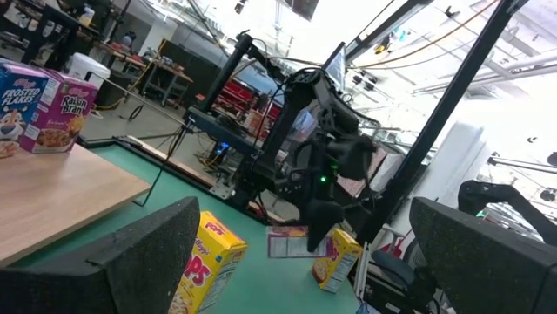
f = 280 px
Input: What's the spacing between the jaw tips and the blue cereal box located at (23, 81) in centimeters? No need to be exact. Answer in a sentence.
Output: The blue cereal box located at (23, 81) is 43 cm away.
